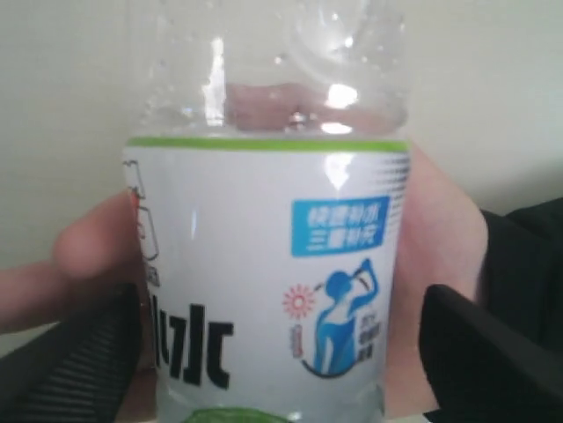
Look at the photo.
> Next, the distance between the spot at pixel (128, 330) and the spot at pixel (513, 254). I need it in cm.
Just about 11.8 cm.
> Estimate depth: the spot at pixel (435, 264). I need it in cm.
Around 12.5 cm.
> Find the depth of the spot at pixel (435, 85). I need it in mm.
The spot at pixel (435, 85) sits about 210 mm away.
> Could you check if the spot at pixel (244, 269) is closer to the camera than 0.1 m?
yes
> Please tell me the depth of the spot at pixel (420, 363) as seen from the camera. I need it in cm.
That's 13.1 cm.
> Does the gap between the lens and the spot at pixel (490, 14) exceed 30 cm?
no
